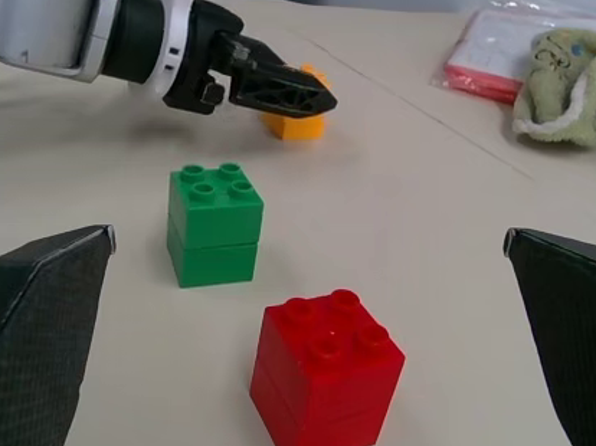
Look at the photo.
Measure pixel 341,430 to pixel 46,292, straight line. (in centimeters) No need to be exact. 12 centimeters
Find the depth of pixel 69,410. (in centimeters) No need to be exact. 8 centimeters
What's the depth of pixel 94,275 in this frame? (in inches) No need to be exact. 4 inches
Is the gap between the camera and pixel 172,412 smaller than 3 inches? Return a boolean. false
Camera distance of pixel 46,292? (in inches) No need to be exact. 3 inches
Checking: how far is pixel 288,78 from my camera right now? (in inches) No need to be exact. 13 inches
